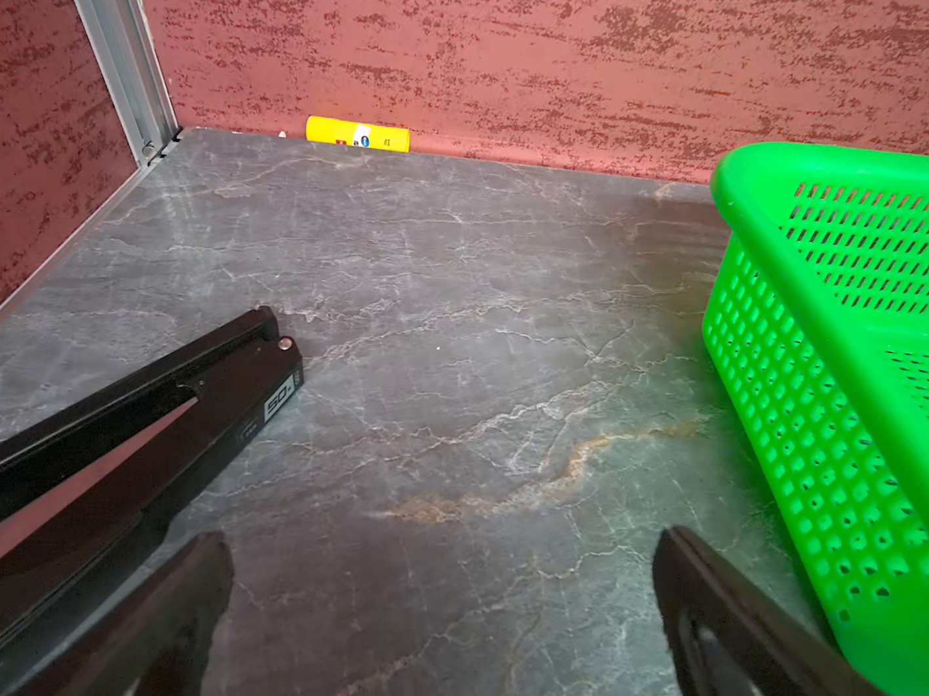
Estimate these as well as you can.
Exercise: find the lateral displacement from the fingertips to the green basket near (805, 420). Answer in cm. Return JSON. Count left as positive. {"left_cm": -14.5}
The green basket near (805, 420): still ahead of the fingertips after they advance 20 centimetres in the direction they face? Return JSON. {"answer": false}
